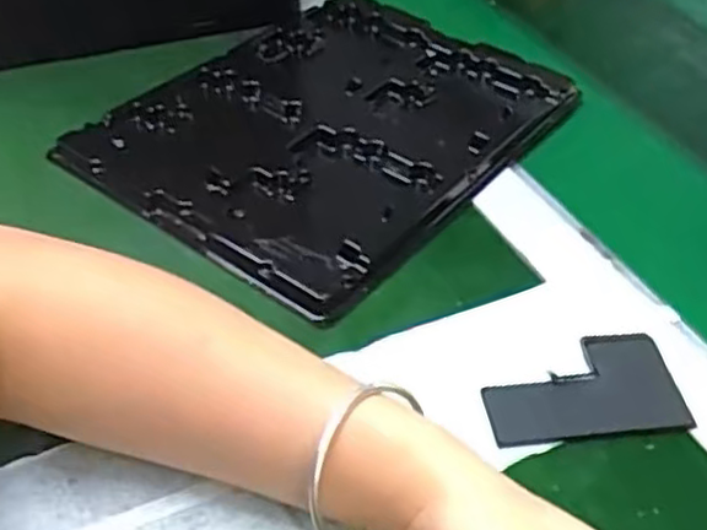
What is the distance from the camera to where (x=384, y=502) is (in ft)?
1.042

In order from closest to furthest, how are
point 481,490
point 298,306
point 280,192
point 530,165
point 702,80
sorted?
point 481,490 < point 298,306 < point 280,192 < point 530,165 < point 702,80

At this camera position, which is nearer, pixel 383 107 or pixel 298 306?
pixel 298 306

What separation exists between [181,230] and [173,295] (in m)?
0.150

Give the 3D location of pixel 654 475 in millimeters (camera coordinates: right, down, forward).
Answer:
(137, 95, 383)

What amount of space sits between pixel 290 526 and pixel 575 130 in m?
0.368

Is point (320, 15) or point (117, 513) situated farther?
point (320, 15)

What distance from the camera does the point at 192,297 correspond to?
347 millimetres

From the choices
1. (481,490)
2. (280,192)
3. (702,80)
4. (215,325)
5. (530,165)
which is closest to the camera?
(481,490)

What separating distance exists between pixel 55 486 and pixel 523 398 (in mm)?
214

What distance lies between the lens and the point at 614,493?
1.237ft

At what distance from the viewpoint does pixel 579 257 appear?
19.22 inches

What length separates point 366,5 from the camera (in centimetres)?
72.0

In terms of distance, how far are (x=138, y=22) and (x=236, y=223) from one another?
0.406 metres

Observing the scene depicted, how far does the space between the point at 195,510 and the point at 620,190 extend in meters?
0.398

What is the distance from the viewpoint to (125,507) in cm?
35.5

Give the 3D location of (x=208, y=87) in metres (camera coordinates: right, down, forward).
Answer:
(-0.100, -0.122, 0.584)

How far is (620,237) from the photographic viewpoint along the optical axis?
0.640 m

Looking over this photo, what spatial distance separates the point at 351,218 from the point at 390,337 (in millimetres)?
100

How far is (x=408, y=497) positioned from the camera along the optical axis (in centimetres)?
31.2

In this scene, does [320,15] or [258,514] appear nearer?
[258,514]

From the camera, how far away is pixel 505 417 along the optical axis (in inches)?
15.79

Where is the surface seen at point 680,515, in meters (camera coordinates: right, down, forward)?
(0.143, 0.110, 0.369)
